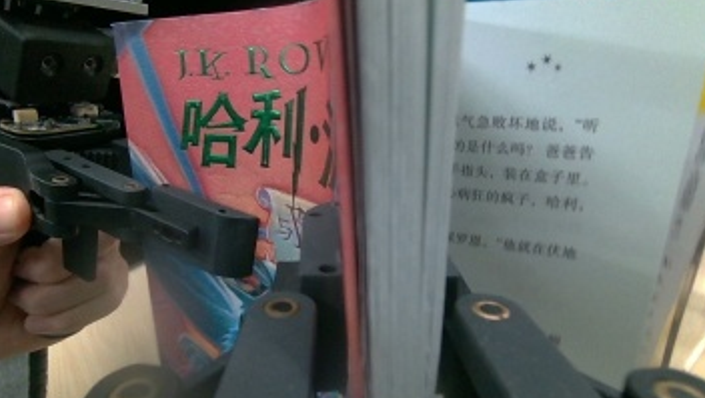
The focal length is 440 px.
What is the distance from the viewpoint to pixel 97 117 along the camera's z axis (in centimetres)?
18.7

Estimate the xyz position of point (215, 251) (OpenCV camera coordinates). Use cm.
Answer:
(-4.4, 1.7, 13.5)

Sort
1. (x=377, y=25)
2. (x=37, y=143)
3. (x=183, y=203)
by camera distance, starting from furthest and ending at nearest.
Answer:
1. (x=37, y=143)
2. (x=183, y=203)
3. (x=377, y=25)

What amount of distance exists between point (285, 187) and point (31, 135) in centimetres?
10.3

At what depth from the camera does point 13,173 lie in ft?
0.495

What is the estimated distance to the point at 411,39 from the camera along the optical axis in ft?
0.173

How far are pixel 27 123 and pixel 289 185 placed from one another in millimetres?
111

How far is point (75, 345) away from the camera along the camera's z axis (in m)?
0.409

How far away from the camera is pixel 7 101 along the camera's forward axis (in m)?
0.168

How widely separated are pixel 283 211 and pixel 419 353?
0.096m

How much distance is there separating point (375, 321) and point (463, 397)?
0.069 ft

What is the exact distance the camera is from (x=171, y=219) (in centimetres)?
14.1

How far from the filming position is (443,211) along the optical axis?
0.061 m

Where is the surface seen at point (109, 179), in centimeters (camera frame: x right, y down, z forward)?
(-8.6, -0.7, 14.7)

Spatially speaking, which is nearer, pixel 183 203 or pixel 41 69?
pixel 183 203

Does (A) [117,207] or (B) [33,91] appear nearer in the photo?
(A) [117,207]

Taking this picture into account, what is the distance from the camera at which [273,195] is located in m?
0.154

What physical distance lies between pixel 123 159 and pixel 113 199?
0.050m

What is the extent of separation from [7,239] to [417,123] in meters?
0.161

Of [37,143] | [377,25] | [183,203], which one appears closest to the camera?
[377,25]

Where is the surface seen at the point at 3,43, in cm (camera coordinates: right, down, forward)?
(-12.8, -5.7, 15.2)

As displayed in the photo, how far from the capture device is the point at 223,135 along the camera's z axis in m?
0.156

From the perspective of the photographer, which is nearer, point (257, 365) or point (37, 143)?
point (257, 365)
